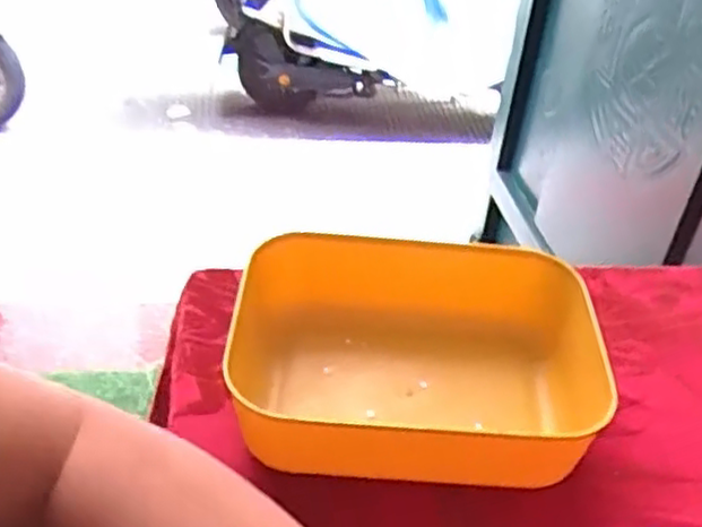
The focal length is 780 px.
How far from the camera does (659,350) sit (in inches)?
19.57

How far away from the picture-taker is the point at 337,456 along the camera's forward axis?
1.231ft

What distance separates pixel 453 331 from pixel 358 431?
0.134 m

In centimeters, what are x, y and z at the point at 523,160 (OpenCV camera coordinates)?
(29.2, -17.5, 131.1)

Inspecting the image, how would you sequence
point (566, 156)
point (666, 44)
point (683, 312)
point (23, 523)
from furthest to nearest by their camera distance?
point (566, 156), point (666, 44), point (683, 312), point (23, 523)

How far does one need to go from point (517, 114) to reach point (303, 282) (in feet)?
3.128

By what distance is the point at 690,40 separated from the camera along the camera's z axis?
0.829m

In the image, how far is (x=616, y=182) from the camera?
1044mm

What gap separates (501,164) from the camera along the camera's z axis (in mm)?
1396

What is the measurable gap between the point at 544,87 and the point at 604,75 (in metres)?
0.188

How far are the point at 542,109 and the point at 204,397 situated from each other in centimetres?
93.2

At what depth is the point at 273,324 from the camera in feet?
1.535

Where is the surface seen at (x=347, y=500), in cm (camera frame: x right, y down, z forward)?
(-0.2, 11.9, 39.5)

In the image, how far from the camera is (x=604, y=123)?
3.400 ft

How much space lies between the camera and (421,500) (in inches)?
15.29

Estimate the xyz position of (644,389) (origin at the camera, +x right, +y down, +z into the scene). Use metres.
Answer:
(0.177, 0.076, 0.466)

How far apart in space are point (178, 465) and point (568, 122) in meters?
1.009

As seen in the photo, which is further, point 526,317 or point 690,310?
point 690,310

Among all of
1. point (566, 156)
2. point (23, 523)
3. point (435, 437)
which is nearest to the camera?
point (23, 523)

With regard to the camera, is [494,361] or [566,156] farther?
[566,156]

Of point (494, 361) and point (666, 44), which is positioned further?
point (666, 44)

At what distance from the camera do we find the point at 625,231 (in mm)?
1055

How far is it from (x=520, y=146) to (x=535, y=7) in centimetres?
23.7
